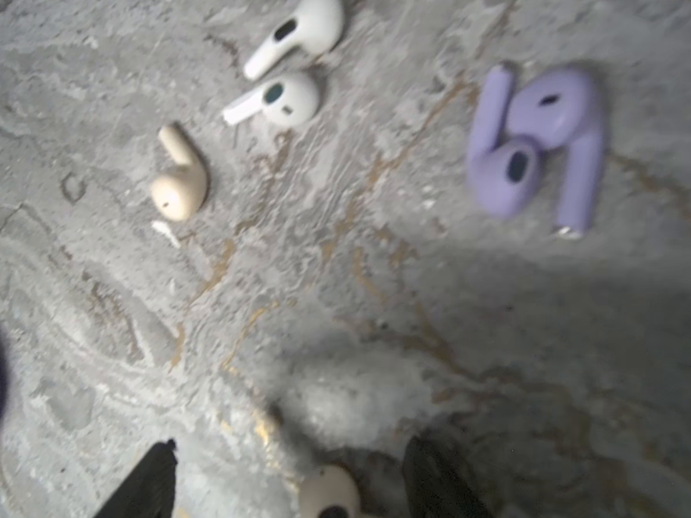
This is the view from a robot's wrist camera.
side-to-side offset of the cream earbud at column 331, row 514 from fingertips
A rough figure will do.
Probably 0.01 metres to the right.

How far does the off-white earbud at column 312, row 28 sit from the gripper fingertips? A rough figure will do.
Approximately 0.10 metres.

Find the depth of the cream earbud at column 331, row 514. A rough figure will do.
I'd estimate 0.09 metres.

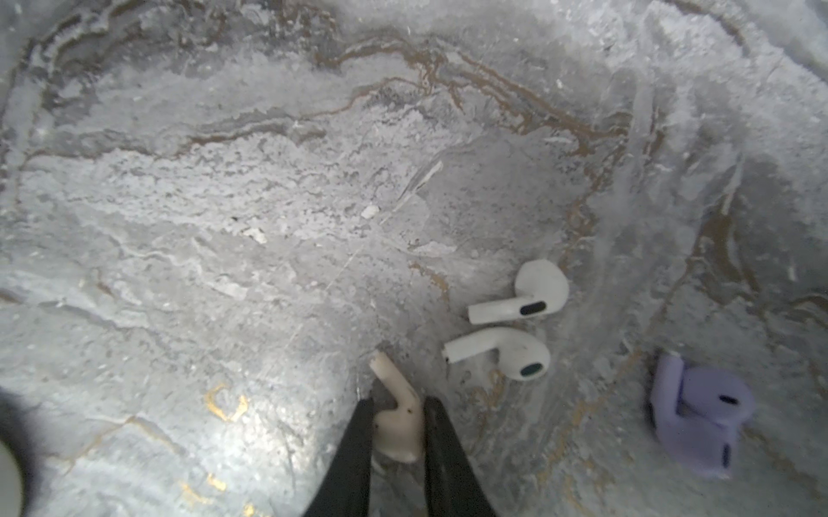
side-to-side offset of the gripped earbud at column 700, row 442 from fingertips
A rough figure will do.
Probably 0.09 metres to the right.

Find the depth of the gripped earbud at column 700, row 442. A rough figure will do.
I'd estimate 0.09 metres.

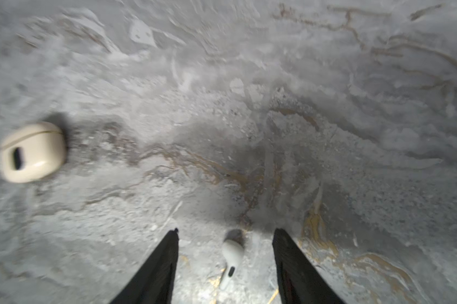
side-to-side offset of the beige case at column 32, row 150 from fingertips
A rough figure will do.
Probably 0.16 metres to the left.

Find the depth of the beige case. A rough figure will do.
I'd estimate 0.15 metres.

